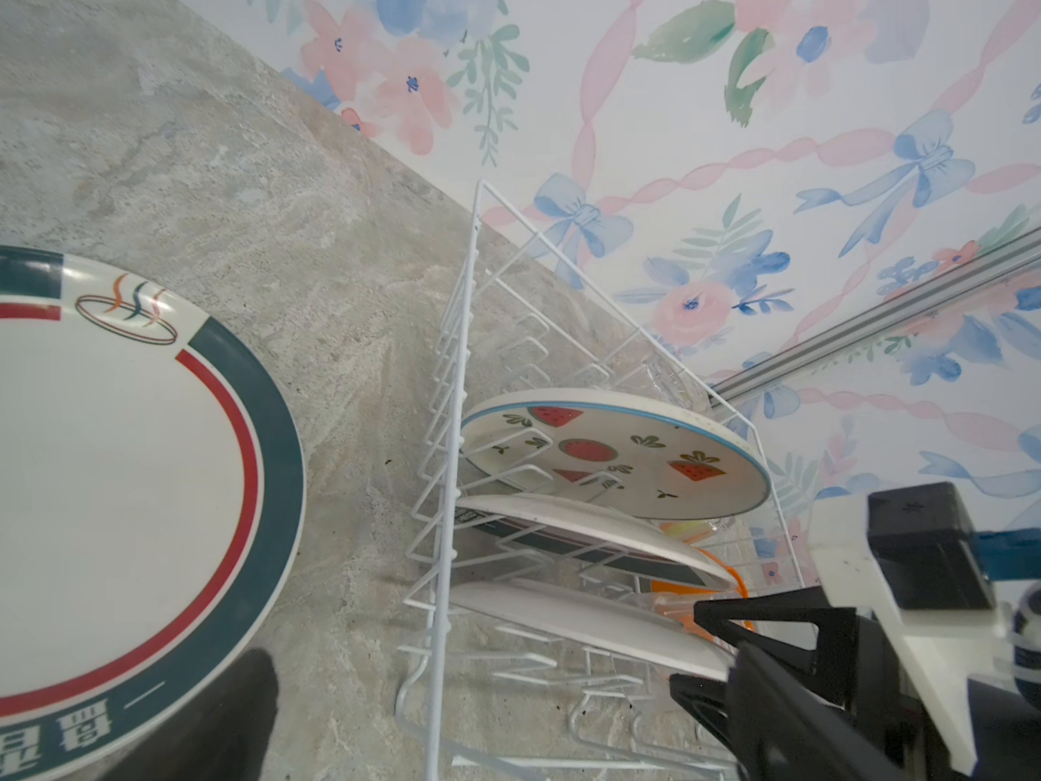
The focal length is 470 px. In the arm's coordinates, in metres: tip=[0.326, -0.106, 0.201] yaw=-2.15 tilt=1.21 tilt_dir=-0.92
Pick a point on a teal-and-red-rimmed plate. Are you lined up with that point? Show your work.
Teal-and-red-rimmed plate: at (42, 496)
Where the gripper would land, going straight down: (216, 724)
Error right in the image ≈ -0.093 m
Error up in the image ≈ 0.071 m
Image right, in the arm's axes = (cos(yaw), sin(yaw)) = (cos(-2.15), sin(-2.15)) = (-0.547, -0.837)
Image up, in the arm's axes = (-sin(yaw), cos(yaw)) = (0.837, -0.547)
Move = error right × image right + error up × image up = -0.093 × (-0.547, -0.837) + 0.071 × (0.837, -0.547) = (0.110, 0.039) m
New position = tip + move = (0.326, -0.106) + (0.110, 0.039) = (0.436, -0.067) m
Distance to move = √(0.110² + 0.039²) = 0.117 m
Lined up (within 0.02 m)? 0.117 ≥ 0.02, so no
